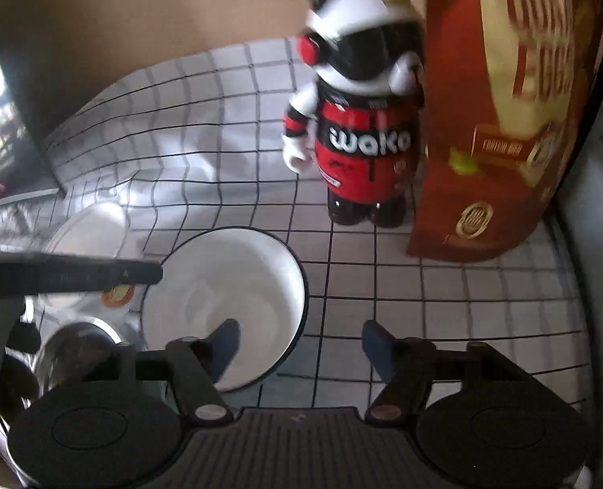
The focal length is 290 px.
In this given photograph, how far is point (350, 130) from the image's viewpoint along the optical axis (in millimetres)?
220

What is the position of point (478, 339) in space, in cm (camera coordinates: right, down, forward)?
(16.9, 8.9, 23.7)

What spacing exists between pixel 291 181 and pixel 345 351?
8.35 inches

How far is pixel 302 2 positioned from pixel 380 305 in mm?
323

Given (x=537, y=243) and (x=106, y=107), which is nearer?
(x=537, y=243)

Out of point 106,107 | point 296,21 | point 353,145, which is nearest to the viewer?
point 353,145

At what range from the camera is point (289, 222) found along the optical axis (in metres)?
0.346

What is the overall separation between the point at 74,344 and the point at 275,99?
0.377 m

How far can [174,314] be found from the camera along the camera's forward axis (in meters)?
0.240

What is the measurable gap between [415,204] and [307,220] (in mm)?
128

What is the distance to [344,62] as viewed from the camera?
6.73 inches

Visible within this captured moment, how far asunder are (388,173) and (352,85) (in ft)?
0.279

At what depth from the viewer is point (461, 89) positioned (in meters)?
0.134

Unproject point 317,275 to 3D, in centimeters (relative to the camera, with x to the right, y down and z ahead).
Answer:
(1.6, 3.1, 30.2)

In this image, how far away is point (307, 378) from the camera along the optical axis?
0.245 metres

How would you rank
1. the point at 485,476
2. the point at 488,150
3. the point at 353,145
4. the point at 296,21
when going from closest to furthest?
the point at 485,476 < the point at 488,150 < the point at 353,145 < the point at 296,21

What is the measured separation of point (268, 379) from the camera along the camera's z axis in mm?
248

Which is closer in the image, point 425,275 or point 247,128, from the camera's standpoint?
point 425,275

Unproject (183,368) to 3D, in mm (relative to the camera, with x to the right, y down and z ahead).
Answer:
(-34, 35, 75)

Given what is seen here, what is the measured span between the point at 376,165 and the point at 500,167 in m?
0.101

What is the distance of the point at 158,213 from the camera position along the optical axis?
37.7 centimetres

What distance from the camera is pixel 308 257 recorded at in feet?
1.035

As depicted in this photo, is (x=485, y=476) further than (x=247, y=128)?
No
